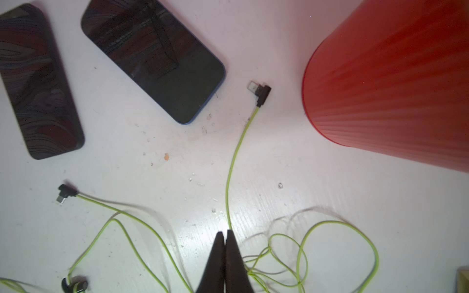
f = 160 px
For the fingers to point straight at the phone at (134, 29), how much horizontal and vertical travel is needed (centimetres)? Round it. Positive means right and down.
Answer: -10, -11
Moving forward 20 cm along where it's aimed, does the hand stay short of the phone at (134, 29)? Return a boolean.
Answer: false
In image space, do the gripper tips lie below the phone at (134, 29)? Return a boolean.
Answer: true
